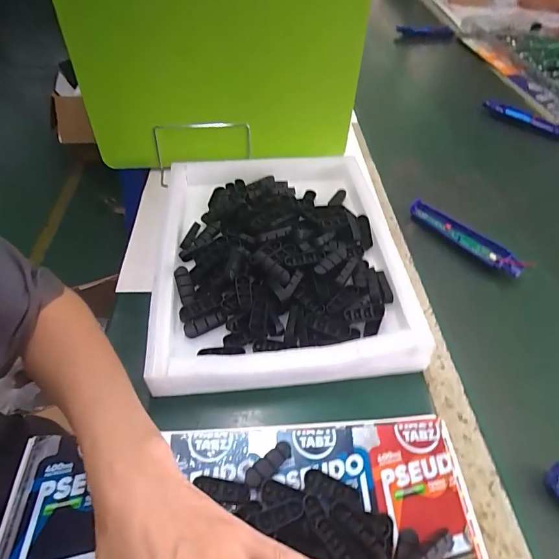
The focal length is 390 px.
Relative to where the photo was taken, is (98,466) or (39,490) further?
(39,490)

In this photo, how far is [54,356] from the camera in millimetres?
333

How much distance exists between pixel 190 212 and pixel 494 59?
1071 millimetres

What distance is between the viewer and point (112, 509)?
0.817ft

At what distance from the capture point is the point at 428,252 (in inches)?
22.77

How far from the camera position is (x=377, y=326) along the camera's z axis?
1.383 feet

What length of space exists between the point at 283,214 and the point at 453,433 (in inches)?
12.44

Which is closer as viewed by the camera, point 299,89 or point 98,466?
point 98,466

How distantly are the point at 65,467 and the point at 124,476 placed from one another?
0.113 metres

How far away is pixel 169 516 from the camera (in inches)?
9.89

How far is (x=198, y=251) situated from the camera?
47.9 centimetres

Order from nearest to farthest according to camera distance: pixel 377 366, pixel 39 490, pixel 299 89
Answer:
pixel 39 490
pixel 377 366
pixel 299 89

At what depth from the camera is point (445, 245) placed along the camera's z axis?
0.569 m

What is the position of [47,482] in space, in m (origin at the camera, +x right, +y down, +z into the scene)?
(-0.194, 0.170, 0.325)

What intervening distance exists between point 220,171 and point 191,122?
103 mm

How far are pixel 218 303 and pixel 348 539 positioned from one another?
246mm

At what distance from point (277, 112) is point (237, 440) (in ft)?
1.488

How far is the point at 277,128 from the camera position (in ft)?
2.101

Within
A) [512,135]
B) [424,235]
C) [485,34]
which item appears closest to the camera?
[424,235]

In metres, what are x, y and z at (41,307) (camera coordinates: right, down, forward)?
(-0.213, 0.025, 0.349)

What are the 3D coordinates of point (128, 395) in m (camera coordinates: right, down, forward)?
(-0.125, 0.096, 0.321)

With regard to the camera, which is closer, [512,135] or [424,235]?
[424,235]

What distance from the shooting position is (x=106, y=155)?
2.045 ft
